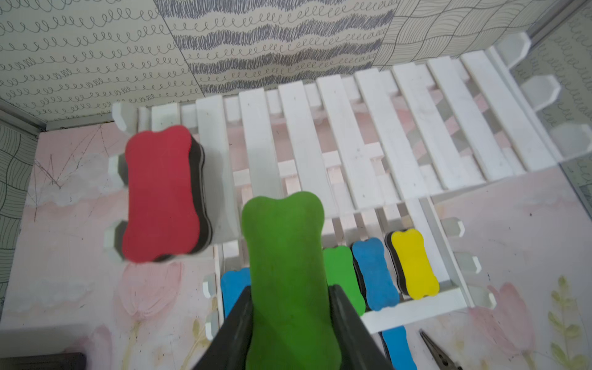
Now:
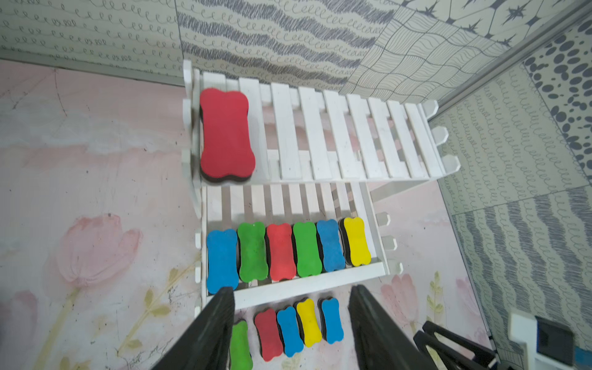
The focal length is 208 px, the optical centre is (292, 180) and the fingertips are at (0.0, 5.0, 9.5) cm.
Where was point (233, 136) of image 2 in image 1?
[167, 195]
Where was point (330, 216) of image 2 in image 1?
[372, 232]
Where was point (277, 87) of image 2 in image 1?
[247, 96]
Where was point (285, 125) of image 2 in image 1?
[259, 149]
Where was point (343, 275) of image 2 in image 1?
[399, 312]
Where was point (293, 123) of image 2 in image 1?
[273, 140]
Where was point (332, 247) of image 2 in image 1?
[377, 276]
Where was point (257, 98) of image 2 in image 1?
[220, 121]
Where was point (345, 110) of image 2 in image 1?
[354, 97]
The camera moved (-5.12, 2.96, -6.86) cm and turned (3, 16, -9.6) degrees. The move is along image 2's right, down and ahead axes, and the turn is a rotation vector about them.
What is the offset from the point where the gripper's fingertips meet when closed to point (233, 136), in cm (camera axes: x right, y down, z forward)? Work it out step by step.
Same point in image 1: (167, 195)
Lens distortion: small
With the camera's turn undone = (167, 195) rotated by (-3, -16, 9.6) degrees = (66, 179)
Parallax in x = 66 - 233 = -167 px
Pixels from centre = 66 - 292 = -226 px
Depth = (focal length · move right - pixels from centre · move ahead) / parallax = (208 · (-5.12) - (-226) · (-6.86)) / (-167) = (-1064.96 - 1550.36) / (-167) = -2615.32 / (-167) = 15.7 cm
Right of the camera ≈ -4.4 cm
Down from the camera ≈ -3.1 cm
From the fingertips = (right, down, depth) - fingertips = (-4.4, -3.1, 15.7) - (0.0, 5.0, 9.5) = (-4.4, -8.1, 6.2) cm
Between the fingers? no
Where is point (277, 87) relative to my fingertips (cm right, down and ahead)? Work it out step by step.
Same point in image 1: (247, 96)
Lens distortion: small
With the camera's turn undone = (247, 96) rotated by (-3, -16, 9.6) degrees = (198, 89)
Parallax in x = 198 - 277 = -79 px
Pixels from centre = 198 - 292 = -94 px
Depth = (focal length · move right - pixels from centre · move ahead) / parallax = (208 · (-5.12) - (-94) · (-6.86)) / (-79) = (-1064.96 - 644.84) / (-79) = -1709.8 / (-79) = 21.6 cm
Right of the camera ≈ -1.5 cm
Down from the camera ≈ -9.0 cm
From the fingertips = (right, down, depth) - fingertips = (-1.5, -9.0, 21.6) - (0.0, 5.0, 9.5) = (-1.5, -14.0, 12.1) cm
Between the fingers? no
